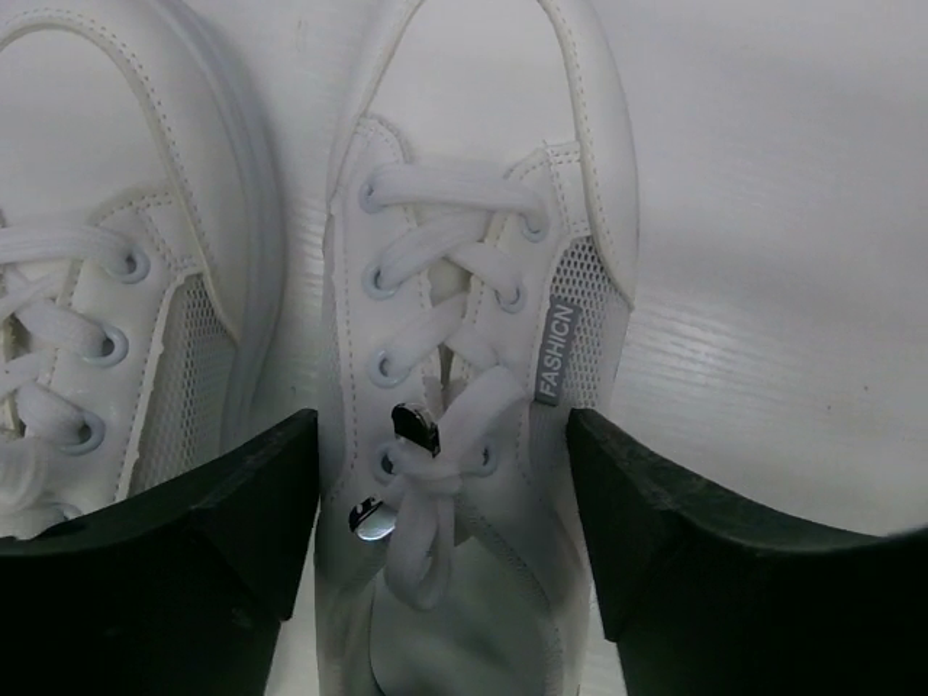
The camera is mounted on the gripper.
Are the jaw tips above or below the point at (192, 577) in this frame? above
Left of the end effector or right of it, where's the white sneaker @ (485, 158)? right
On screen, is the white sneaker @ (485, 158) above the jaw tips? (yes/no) yes
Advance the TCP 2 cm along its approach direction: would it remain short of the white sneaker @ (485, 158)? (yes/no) yes
